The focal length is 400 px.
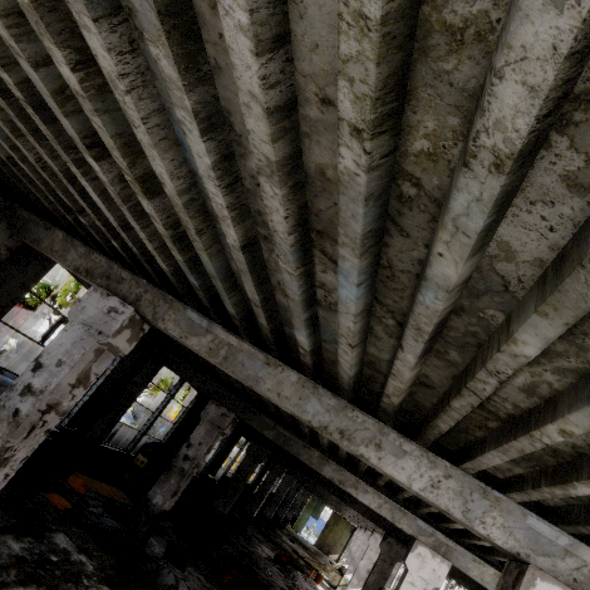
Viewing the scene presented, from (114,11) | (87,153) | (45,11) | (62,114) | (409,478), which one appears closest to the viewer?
(114,11)

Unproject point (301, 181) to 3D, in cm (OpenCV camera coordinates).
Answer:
(3, -65, 237)

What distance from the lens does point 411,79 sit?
1575 mm

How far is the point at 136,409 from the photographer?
36.3 m

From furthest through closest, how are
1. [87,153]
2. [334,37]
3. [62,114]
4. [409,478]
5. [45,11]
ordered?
[409,478] → [87,153] → [62,114] → [45,11] → [334,37]

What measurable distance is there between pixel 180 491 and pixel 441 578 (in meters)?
6.40

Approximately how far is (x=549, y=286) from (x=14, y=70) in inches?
157

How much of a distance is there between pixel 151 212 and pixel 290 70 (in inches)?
93.1

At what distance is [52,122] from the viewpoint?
3.61 meters

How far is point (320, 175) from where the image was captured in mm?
2273

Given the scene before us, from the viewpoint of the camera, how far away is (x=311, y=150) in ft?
7.09

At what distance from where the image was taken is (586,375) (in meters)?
2.31

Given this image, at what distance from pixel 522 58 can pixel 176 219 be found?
10.8 feet

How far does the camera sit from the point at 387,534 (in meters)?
13.9

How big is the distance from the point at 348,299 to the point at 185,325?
302cm

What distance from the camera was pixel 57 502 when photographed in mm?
7116

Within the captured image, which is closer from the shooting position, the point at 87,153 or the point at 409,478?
the point at 87,153

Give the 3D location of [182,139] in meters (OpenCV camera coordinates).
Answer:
(-0.78, -1.05, 2.80)

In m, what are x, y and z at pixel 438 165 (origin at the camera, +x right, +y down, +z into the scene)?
(0.61, -0.55, 1.79)

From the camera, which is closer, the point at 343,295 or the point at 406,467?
the point at 343,295

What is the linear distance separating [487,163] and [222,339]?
13.3ft

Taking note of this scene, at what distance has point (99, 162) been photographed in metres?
3.60

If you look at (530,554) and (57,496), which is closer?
(530,554)
